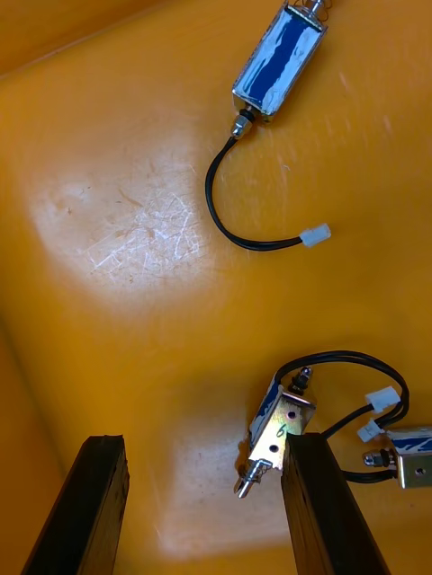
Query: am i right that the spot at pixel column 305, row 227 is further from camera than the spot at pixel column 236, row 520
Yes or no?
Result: No.
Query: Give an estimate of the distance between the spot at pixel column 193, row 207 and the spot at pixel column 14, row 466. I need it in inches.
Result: About 4.9 inches.
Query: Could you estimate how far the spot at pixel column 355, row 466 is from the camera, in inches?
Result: About 5.5 inches.
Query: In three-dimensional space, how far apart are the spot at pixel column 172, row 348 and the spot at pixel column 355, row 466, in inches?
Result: About 3.4 inches.
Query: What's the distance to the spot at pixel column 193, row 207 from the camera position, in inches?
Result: About 5.2 inches.
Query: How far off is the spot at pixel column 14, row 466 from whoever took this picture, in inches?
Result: About 5.5 inches.
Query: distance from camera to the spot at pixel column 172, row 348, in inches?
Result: About 5.6 inches.
